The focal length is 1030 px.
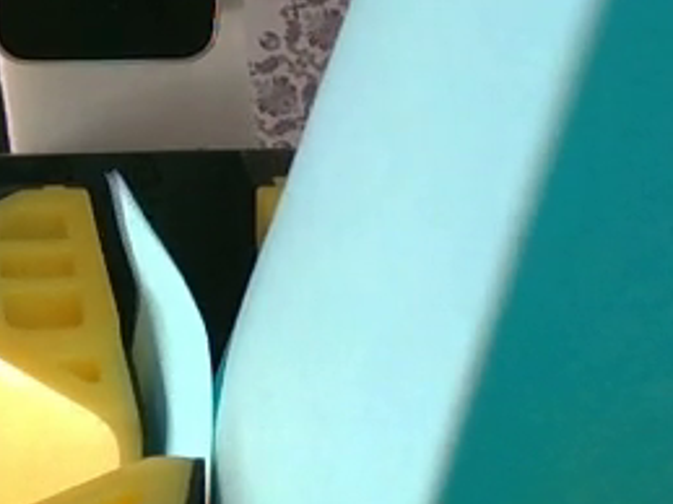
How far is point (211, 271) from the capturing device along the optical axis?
199 millimetres

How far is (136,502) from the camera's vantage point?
82 mm

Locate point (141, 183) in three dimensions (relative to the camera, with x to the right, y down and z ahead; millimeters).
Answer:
(-36, -13, 188)

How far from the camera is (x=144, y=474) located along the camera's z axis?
0.086 meters

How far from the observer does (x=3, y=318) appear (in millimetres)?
133

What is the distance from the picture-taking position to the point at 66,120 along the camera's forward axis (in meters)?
0.200

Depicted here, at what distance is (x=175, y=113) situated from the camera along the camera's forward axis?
8.09 inches

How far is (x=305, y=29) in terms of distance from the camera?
0.709m

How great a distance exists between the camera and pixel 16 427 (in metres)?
0.126

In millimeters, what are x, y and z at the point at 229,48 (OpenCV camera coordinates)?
(-21, -40, 199)

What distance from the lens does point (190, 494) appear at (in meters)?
0.086
